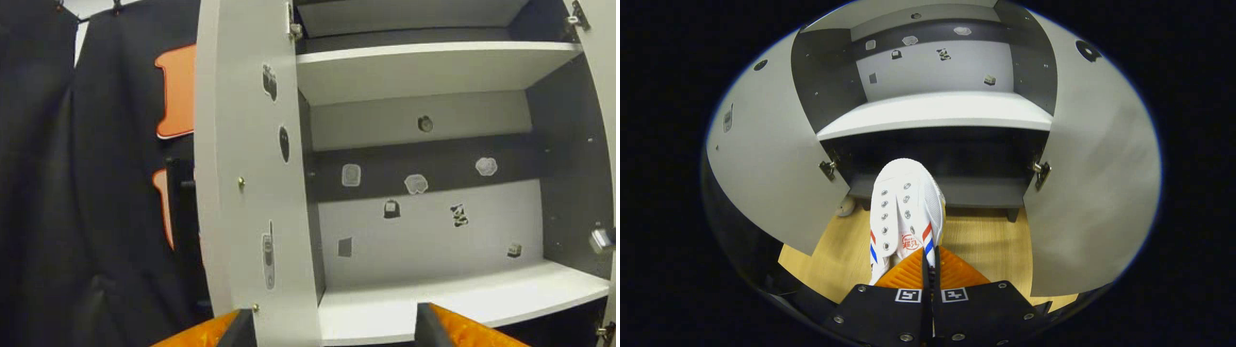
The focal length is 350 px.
<question>What's the camera depth reading for the spot at (378, 9), in centimetres? Spell it out.</question>
<answer>fifty-five centimetres</answer>
<question>Work out how far the spot at (250, 103) is from the spot at (273, 283). Answer in centimetres. Spell it out.</question>
<answer>sixteen centimetres</answer>
<question>The spot at (273, 283) is less than 32 centimetres from camera, true? Write 1 for yes and 0 for no.</question>
<answer>1</answer>
<question>So how far away from us is the spot at (422, 31) in this picture, in centimetres? Spell it out.</question>
<answer>sixty-three centimetres</answer>
<question>So which is further, the spot at (365, 90) or the spot at (155, 43)?</question>
<answer>the spot at (155, 43)</answer>
<question>Camera distance of the spot at (250, 103), in centimetres? Spell it out.</question>
<answer>twenty-five centimetres</answer>
<question>Let me know the depth of the spot at (161, 48). Answer in centimetres. Spell it out.</question>
<answer>one hundred one centimetres</answer>
